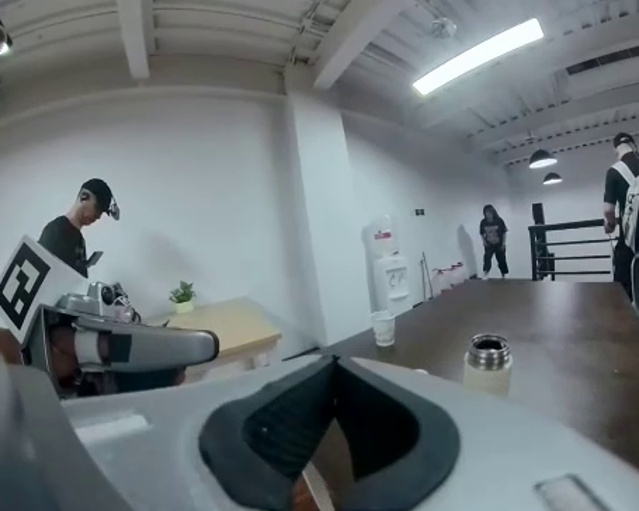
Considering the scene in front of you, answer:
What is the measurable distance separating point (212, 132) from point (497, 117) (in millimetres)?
4227

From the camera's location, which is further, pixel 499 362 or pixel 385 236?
pixel 385 236

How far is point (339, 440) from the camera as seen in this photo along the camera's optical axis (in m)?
0.284

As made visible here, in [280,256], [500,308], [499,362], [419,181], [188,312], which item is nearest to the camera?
[499,362]

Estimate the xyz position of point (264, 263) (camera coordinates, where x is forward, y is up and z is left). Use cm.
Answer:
(173.2, -6.4, 45.3)

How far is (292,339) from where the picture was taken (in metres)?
1.834

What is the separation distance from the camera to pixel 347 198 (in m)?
1.827

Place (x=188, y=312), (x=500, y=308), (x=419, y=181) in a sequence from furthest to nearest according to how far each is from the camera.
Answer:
(x=419, y=181), (x=188, y=312), (x=500, y=308)

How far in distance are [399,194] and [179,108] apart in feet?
7.981

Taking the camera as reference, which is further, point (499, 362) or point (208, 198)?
point (208, 198)

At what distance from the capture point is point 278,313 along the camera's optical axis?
1778 mm

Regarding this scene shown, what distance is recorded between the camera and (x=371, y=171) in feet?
7.354

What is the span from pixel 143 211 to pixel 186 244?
40.3 cm

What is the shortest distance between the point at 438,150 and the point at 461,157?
30.59 inches

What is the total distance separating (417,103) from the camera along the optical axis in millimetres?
2386

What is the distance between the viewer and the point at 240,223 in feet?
5.386

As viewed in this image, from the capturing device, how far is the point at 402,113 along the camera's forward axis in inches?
95.80

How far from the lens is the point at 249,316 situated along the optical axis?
3.579ft

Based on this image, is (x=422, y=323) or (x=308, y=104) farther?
(x=308, y=104)

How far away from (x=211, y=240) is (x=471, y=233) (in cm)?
389.8

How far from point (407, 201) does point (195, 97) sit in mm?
2515

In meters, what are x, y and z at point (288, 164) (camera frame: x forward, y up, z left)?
(1.828, 0.818, 0.285)

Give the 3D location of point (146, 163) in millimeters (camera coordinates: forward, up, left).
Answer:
(1291, 680, 1303)
